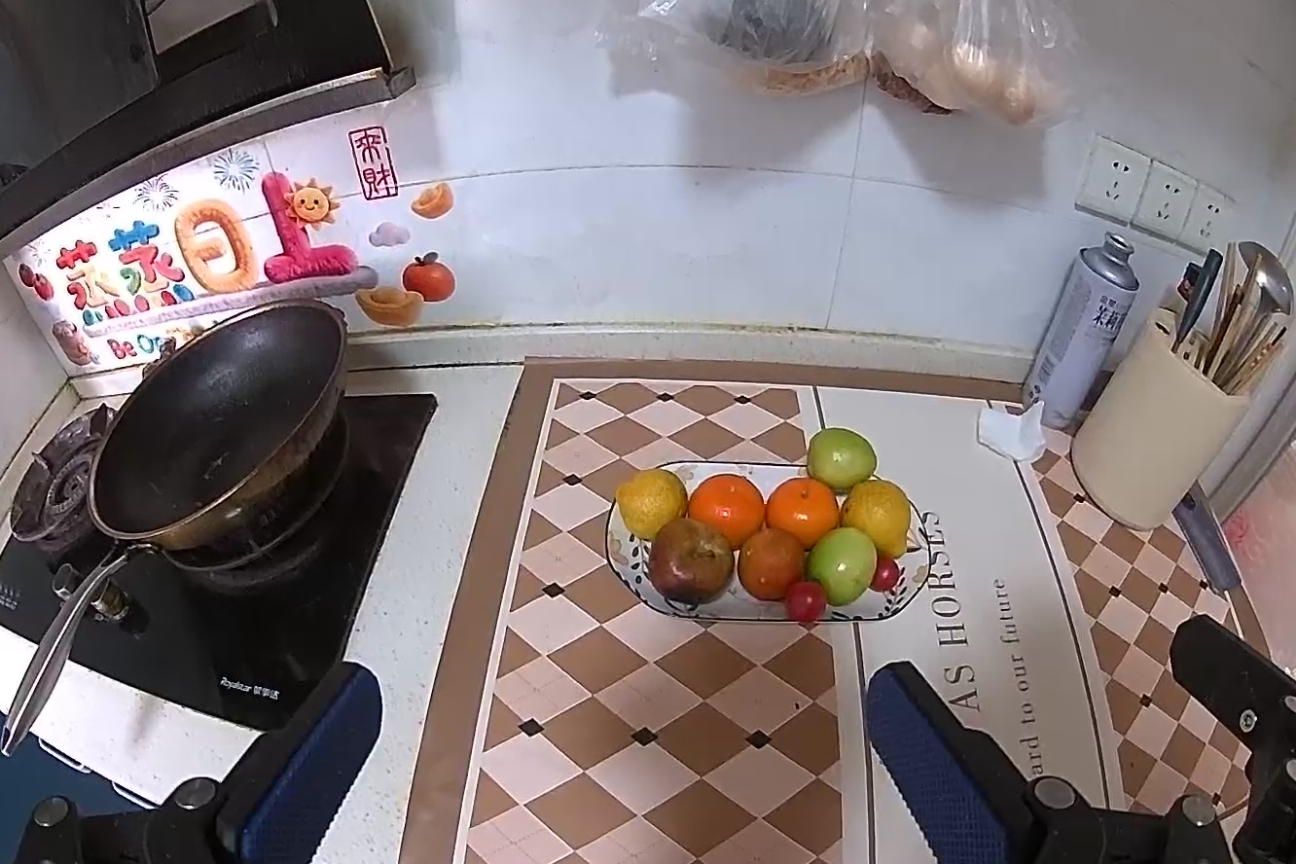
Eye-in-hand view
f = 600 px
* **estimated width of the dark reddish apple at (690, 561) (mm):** 63
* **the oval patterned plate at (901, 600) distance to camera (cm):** 43.2
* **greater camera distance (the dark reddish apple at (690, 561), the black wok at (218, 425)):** black wok
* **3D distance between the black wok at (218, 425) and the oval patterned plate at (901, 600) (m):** 0.690
